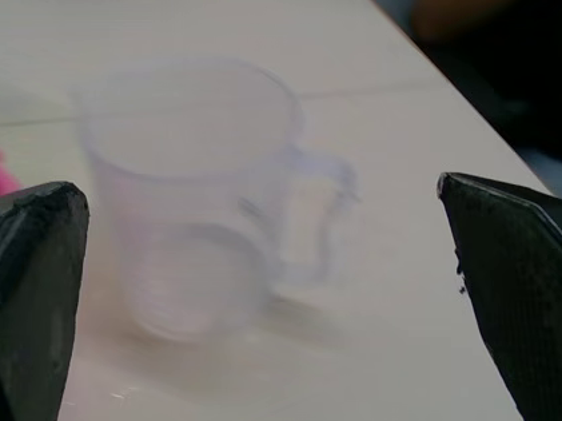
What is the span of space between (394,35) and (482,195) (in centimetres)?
50.9

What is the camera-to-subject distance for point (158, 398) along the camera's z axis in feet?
0.765

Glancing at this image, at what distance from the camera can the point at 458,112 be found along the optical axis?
43.7 centimetres

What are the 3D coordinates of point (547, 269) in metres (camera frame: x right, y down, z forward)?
(0.035, 0.008, 0.071)

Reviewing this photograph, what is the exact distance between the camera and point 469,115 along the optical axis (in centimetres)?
43.4

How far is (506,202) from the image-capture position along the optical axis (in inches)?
3.21

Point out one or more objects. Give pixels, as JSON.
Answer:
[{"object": "cup", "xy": [191, 189]}]

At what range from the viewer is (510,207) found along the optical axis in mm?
81

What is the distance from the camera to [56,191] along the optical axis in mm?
85

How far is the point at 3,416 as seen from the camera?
60 mm

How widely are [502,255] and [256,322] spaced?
0.629 feet

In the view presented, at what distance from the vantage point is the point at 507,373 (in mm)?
83

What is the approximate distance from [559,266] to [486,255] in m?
0.019

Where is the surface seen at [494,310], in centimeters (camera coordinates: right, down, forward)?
(3.3, 1.6, 8.6)
